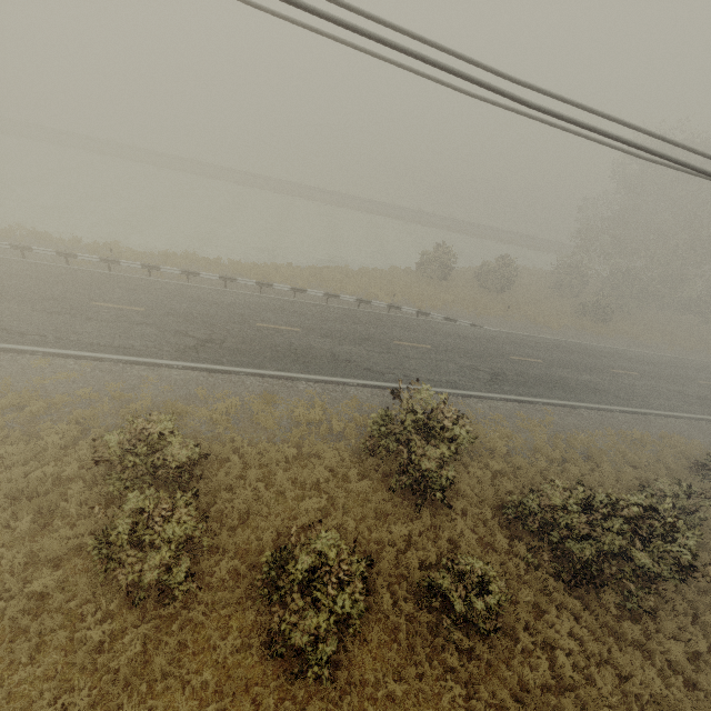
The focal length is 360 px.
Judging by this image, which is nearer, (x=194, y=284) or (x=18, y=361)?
(x=18, y=361)

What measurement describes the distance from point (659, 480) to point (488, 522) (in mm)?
7329

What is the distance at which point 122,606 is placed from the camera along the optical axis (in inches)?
322

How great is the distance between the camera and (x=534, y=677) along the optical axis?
8570 mm

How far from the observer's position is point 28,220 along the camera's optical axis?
23.9 metres

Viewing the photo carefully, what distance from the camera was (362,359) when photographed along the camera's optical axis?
17734 mm

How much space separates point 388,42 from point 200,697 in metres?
11.6

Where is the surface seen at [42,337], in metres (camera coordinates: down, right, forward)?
(-0.73, -12.40, 14.10)

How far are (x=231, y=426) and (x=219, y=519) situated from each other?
3265 millimetres

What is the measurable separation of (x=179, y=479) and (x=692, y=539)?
549 inches

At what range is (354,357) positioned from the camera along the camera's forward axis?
698 inches

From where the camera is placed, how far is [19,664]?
7.07 m

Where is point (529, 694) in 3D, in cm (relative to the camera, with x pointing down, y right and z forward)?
(784, 402, 821)

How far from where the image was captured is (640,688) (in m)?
8.95

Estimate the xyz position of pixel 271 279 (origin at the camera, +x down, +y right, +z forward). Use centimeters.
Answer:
(-489, -539, 2286)

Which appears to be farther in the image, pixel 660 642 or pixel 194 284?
pixel 194 284

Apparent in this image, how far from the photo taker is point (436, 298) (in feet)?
86.5

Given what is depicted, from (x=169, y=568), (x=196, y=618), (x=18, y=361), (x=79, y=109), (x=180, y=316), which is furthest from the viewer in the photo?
(x=79, y=109)

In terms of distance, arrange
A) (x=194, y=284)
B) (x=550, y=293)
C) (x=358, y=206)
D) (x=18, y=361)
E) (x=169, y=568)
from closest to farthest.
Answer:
(x=169, y=568), (x=18, y=361), (x=194, y=284), (x=550, y=293), (x=358, y=206)

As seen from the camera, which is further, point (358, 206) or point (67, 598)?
point (358, 206)
